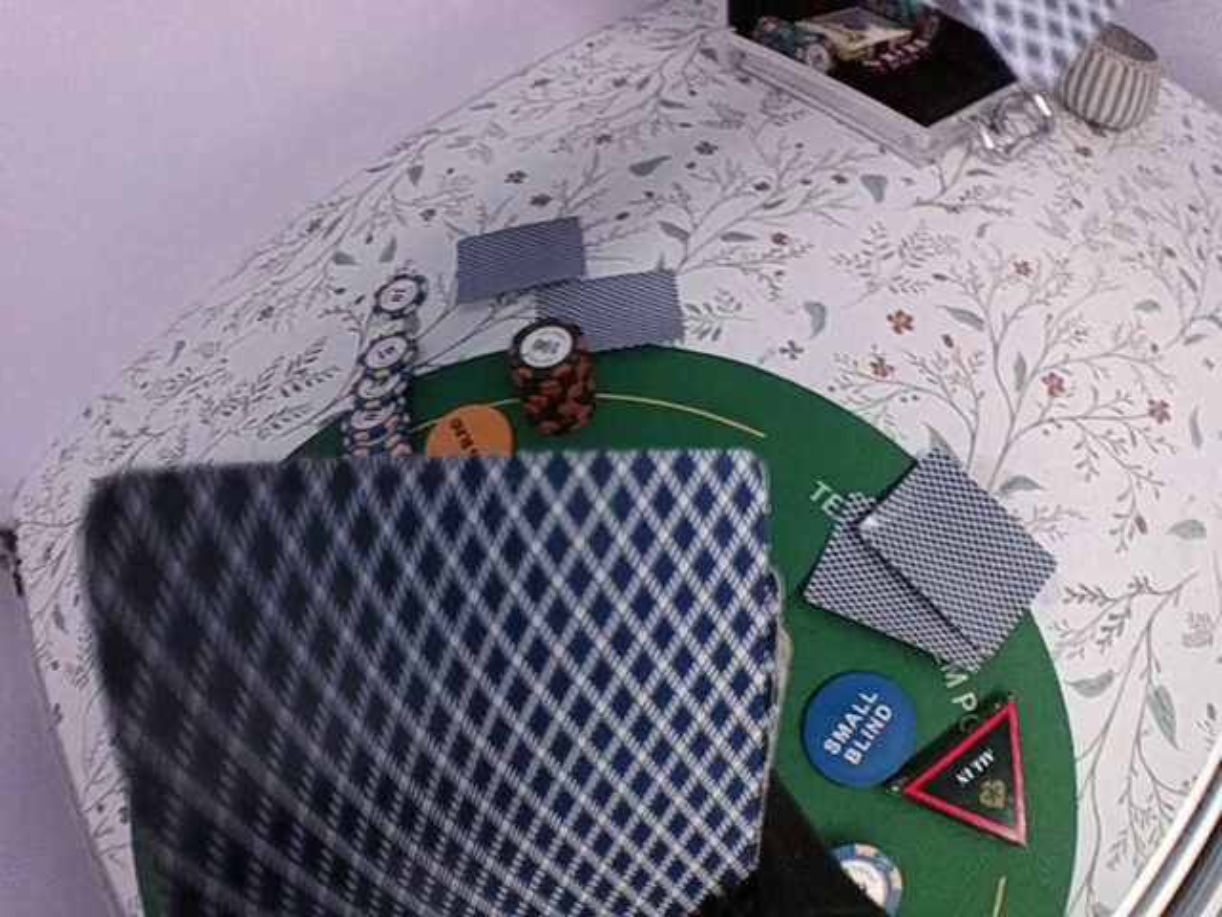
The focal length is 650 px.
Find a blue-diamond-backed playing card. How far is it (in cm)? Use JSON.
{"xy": [527, 256], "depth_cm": 40.6}
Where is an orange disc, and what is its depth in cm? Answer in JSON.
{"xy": [468, 430], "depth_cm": 34.2}
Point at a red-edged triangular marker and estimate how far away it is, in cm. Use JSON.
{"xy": [974, 784], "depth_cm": 21.0}
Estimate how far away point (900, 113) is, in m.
0.403
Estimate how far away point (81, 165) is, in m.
0.326
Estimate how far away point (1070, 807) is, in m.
0.201
